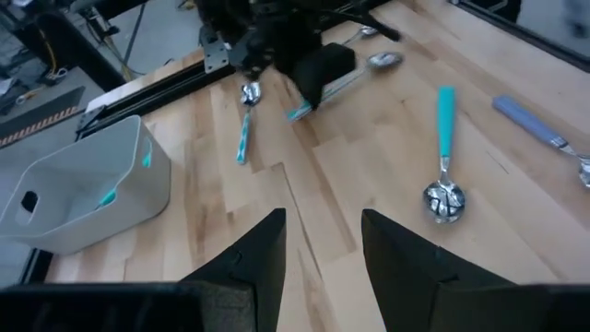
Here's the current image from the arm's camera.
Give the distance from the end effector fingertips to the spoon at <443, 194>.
Approximately 221 mm.
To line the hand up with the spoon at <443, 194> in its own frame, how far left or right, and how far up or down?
Right by 131 mm / down by 66 mm.
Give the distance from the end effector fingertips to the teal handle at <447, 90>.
Approximately 335 mm.
